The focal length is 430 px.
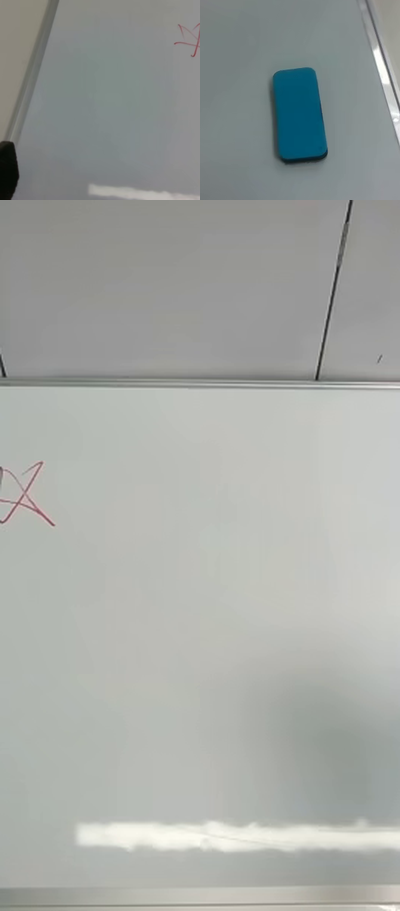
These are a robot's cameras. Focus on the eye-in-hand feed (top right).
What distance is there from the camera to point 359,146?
474 millimetres

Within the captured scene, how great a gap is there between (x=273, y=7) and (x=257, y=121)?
7.23 inches

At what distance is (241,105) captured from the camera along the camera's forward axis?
0.51 metres

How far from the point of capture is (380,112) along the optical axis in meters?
0.50

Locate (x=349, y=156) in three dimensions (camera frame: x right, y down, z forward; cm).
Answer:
(5.3, 6.1, 46.8)

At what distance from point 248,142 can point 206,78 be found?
0.353 feet

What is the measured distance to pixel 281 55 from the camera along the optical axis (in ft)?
1.79

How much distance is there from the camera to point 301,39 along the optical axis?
55.9cm

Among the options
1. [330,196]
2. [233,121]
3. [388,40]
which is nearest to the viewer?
[330,196]

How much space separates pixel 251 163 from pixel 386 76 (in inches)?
7.56

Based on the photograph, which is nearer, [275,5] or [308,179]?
[308,179]

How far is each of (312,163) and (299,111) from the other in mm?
59

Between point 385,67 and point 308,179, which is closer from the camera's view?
point 308,179

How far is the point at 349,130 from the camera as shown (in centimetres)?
48.6

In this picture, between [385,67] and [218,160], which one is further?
[385,67]

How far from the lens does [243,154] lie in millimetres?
475

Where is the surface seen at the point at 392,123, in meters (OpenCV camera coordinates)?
(0.103, 0.026, 0.489)

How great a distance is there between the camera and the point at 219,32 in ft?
1.89

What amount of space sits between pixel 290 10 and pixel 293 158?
23.2 cm

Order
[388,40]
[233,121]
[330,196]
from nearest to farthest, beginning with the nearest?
[330,196]
[233,121]
[388,40]

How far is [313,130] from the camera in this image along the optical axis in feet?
1.52

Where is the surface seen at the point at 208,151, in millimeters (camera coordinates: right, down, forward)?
(-102, 58, 479)

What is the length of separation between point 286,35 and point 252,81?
0.278 feet
